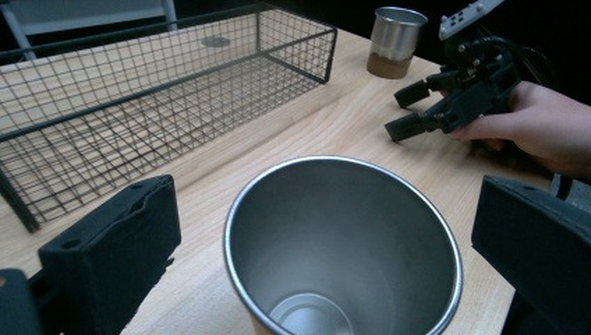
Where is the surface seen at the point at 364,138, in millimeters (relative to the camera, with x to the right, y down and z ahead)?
(80, -33, 351)

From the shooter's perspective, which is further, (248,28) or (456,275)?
(248,28)

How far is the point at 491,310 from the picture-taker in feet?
0.686

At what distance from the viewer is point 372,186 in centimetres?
14.4

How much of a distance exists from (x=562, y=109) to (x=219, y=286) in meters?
0.331

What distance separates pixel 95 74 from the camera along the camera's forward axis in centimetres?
40.1

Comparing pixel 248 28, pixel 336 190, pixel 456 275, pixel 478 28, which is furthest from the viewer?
pixel 248 28

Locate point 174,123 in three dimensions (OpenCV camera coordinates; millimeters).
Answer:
(-134, -49, 336)

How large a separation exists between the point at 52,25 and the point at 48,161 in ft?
5.284

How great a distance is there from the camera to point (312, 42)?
1.854ft

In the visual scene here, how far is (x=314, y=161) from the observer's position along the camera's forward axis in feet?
0.457

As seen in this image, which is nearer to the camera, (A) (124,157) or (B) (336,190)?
(B) (336,190)

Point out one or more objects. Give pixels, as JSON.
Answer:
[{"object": "basket", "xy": [160, 90]}]

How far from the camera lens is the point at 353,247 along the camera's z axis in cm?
16.8

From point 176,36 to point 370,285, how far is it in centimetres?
52.5

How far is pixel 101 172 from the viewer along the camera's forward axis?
0.272 metres

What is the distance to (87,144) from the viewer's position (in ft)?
0.975

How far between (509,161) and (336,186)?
0.296 m
